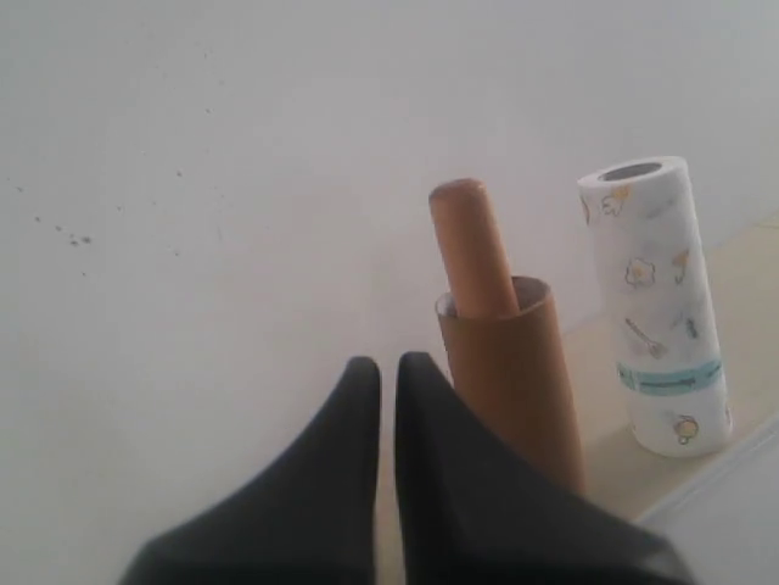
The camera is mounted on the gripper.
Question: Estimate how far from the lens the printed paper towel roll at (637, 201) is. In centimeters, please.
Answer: 45.5 centimeters.

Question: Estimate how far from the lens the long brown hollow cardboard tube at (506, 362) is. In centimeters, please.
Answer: 24.1 centimeters.

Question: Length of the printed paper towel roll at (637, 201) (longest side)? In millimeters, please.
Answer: 249 millimeters.

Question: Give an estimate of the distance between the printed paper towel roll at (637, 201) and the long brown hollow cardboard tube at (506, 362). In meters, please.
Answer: 0.270 meters.

